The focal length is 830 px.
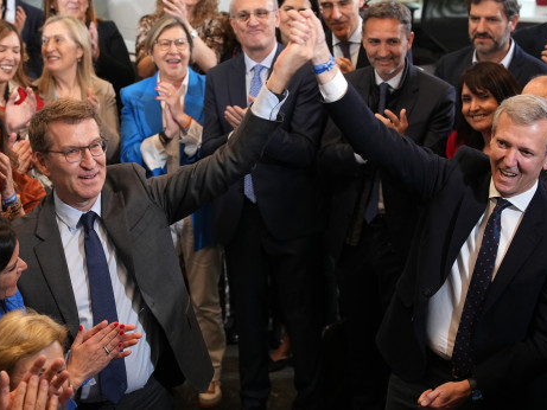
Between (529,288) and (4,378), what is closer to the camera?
(4,378)

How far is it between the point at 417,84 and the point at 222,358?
1.84 m

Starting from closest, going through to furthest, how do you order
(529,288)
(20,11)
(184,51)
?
(529,288), (184,51), (20,11)

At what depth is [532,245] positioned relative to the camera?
267 cm

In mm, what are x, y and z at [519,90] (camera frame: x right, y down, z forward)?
(1102, -514, 3738)

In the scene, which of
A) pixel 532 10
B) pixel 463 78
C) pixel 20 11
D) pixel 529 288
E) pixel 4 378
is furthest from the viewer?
pixel 532 10

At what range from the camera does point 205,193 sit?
2.84 meters

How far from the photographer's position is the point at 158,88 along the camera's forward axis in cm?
422

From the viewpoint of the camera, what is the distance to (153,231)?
2.79 meters

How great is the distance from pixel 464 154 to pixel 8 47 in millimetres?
2663

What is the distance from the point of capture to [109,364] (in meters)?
2.70

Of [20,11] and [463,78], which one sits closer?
[463,78]

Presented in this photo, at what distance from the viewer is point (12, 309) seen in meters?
2.61

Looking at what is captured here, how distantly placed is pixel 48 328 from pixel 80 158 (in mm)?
624

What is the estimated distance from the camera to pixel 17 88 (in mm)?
4503

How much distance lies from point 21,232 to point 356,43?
2712 mm

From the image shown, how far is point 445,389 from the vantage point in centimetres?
275

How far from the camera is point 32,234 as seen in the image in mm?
2706

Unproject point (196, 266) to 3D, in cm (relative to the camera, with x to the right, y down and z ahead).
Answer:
(-41, 32, 440)

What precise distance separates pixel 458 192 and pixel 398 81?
52.6 inches

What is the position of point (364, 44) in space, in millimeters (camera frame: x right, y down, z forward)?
(450, -792, 4101)

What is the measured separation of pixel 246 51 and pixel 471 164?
173 cm

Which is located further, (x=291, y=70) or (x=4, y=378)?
(x=291, y=70)
